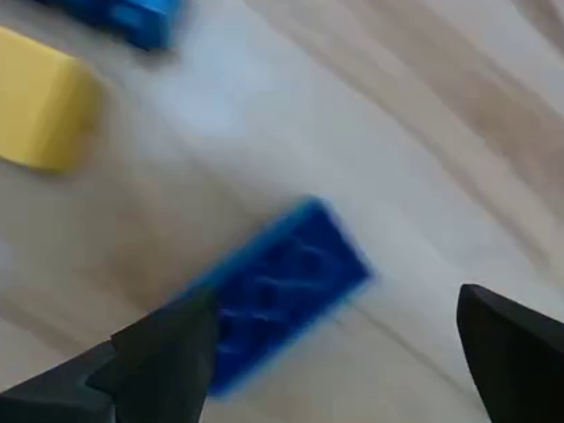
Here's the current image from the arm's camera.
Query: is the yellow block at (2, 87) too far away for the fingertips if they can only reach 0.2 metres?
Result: no
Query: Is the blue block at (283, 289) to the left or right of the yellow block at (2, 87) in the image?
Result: right
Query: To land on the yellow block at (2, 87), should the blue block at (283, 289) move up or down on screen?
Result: up
